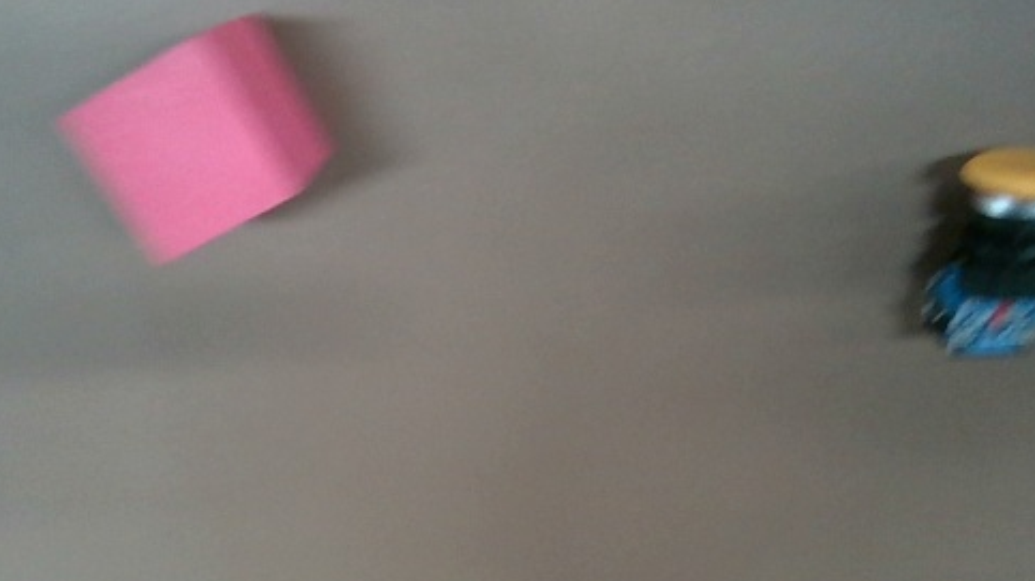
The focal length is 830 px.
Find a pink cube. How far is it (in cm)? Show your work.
Pixel: (206, 138)
Edges: (106, 191), (297, 86)
Span in the image = √((297 − 106)² + (191 − 86)²) = 218 px
True span ≈ 7.8 cm
Distance = focal length × true span / span in the image = 830 × 7.8 / 218 = 29.7 cm
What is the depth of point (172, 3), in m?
0.312
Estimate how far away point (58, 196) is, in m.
0.352
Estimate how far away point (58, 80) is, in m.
0.328
